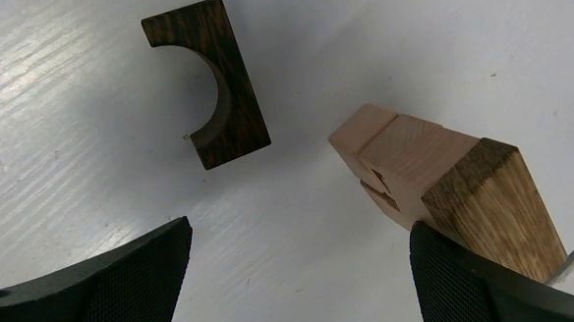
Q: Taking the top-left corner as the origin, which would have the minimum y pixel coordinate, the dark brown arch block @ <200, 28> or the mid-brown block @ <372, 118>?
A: the dark brown arch block
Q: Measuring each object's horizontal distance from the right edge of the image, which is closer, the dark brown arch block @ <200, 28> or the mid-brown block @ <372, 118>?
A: the mid-brown block
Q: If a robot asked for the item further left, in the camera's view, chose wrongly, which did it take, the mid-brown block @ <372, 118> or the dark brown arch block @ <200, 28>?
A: the mid-brown block
